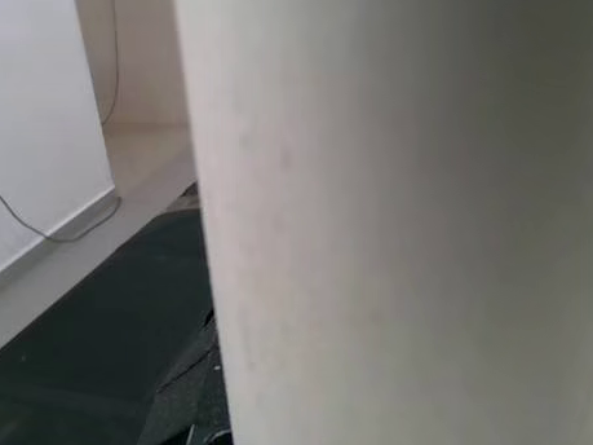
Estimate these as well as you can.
Quick one: depth of the point at (163, 223) in cm? -> 66.0
Quick one: depth of the point at (566, 26) in cm? -> 3.7
Quick one: depth of the point at (405, 131) in cm? -> 4.1
Quick one: depth of the point at (115, 285) in cm? -> 54.5
Quick one: depth of the point at (228, 153) in cm? -> 4.8
Quick one: depth of the point at (53, 365) in cm? -> 44.5
In three-dimensional space, how far apart are the point at (163, 223) and the point at (566, 26) in cm? -> 65.0
